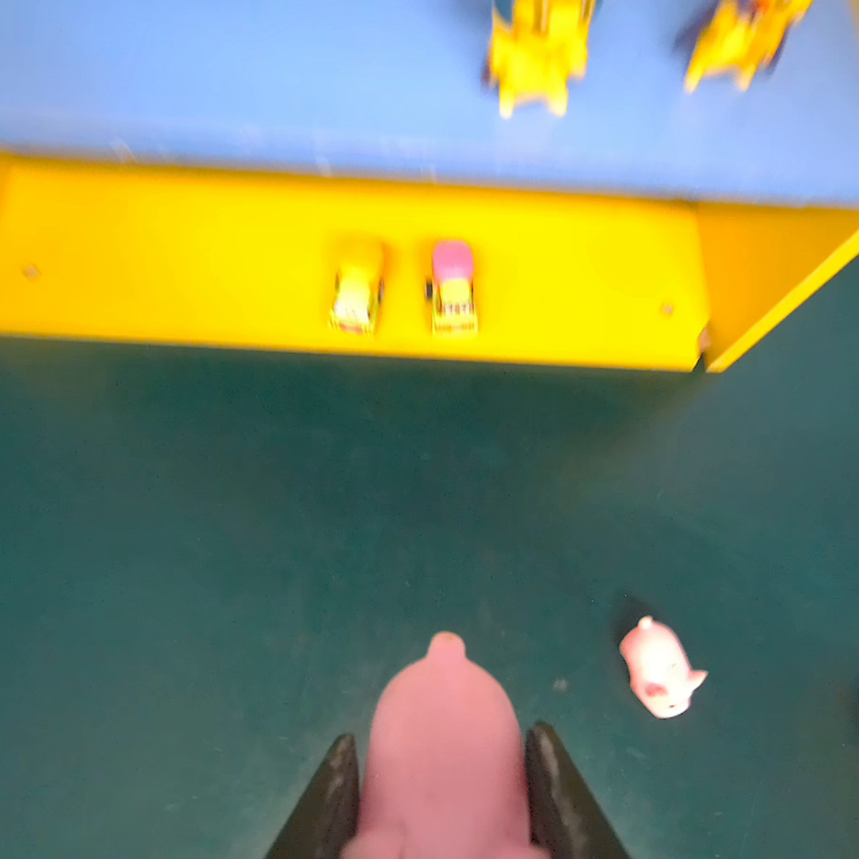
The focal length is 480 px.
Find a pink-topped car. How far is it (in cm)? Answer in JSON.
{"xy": [451, 263], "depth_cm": 29.5}
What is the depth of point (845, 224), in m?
0.220
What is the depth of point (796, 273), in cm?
25.1
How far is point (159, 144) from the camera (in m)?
0.187
